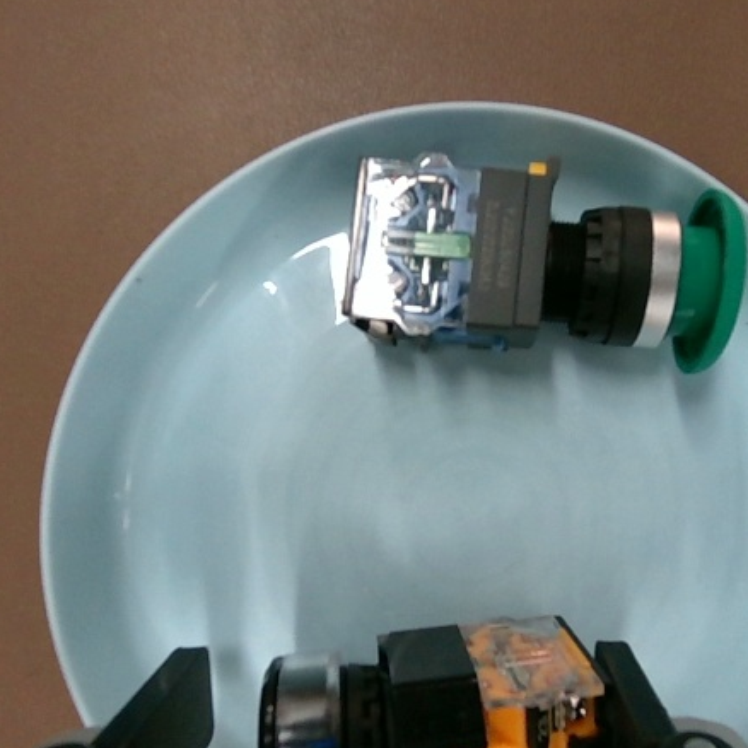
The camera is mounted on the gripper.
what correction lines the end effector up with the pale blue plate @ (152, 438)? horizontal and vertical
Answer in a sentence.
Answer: The gripper is lined up with the pale blue plate @ (152, 438) once it moves 5.9 cm left and 5.6 cm up.
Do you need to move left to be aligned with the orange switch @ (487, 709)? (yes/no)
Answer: no
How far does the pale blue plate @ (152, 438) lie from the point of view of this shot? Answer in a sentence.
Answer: The camera sees the pale blue plate @ (152, 438) at a depth of 15.6 cm.
